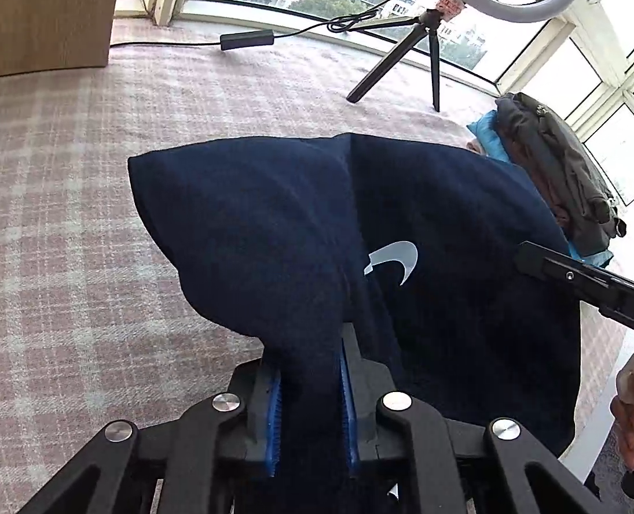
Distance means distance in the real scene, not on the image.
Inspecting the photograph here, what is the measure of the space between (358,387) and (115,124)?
313 millimetres

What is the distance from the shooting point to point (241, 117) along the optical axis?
1.140ft

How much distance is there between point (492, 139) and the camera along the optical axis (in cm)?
48.6

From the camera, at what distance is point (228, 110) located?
0.35 meters

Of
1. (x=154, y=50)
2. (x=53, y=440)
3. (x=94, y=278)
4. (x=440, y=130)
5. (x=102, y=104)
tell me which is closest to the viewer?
(x=53, y=440)

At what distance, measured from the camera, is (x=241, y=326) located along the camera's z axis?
9.6 centimetres

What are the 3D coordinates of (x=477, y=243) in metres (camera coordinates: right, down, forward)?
(0.093, -0.007, 0.192)

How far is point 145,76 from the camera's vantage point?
0.32 metres

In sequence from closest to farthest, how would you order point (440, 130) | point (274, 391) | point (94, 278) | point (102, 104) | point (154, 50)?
point (274, 391)
point (94, 278)
point (102, 104)
point (154, 50)
point (440, 130)

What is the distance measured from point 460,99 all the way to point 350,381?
30.84 inches

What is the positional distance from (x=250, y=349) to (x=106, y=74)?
0.33 m

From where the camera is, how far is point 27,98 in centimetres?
24.1

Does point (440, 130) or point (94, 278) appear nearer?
point (94, 278)

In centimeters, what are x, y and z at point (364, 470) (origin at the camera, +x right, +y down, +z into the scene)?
(1.0, 4.4, 6.4)

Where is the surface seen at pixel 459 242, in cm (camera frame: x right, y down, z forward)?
(8.1, -0.8, 19.1)

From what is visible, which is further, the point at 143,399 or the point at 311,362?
the point at 143,399

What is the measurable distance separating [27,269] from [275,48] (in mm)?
447

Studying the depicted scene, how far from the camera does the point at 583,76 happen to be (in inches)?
37.14

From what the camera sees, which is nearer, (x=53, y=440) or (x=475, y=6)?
(x=53, y=440)

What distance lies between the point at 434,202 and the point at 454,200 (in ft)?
0.04

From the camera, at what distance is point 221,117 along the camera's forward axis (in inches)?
13.22

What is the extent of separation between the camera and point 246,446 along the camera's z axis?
6.8 cm

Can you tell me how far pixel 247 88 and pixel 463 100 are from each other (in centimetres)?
55.3
